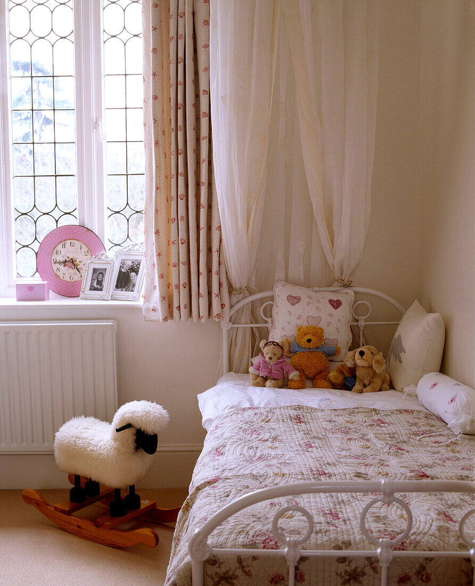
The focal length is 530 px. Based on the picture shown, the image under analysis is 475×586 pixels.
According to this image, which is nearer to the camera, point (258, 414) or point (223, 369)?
point (258, 414)

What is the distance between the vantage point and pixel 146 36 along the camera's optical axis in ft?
8.21

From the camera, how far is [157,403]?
272 cm

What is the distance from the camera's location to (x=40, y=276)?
9.28ft

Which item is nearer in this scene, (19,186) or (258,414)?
(258,414)

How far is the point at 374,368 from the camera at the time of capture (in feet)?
7.49

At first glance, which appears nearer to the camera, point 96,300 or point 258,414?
point 258,414

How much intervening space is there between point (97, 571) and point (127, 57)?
7.84 feet

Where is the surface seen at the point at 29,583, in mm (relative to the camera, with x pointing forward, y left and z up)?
(1952, 765, -1064)

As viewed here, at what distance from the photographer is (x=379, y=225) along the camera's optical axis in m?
2.69

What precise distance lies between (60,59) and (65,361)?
5.10 feet

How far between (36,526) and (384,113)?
2.52m

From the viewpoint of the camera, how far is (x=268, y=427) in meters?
1.85

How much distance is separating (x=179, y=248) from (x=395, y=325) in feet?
3.76

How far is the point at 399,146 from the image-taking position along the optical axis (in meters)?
2.66

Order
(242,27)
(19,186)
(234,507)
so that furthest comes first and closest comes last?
(19,186) > (242,27) > (234,507)

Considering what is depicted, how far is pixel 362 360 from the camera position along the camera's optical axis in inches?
90.0

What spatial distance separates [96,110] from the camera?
275cm

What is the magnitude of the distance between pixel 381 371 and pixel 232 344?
75 cm

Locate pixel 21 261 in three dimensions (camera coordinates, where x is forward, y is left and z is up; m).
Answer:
(2.84, 1.16, 0.17)

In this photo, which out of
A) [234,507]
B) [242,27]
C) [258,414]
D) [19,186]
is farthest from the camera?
[19,186]

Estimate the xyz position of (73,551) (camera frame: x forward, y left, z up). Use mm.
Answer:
(2156, 666, -1046)

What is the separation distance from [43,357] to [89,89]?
4.54ft
